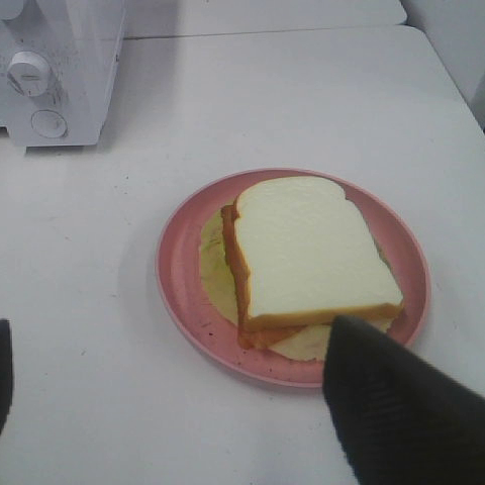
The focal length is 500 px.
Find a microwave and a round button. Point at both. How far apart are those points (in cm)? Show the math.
Microwave: pixel (25, 66), depth ≈ 44.4 cm
Round button: pixel (49, 123), depth ≈ 51.0 cm
Offset in the image plane ≈ 3.7 cm
Depth offset = 51.0 − 44.4 = 6.6 cm
Straight-line distance = √(offset in the image plane² + depth offset²) = √(3.7² + 6.6²) = 7.6 cm
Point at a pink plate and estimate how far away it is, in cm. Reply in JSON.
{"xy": [210, 332], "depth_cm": 39.1}
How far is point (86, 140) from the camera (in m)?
0.526
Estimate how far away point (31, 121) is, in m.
0.510
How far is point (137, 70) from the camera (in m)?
0.647
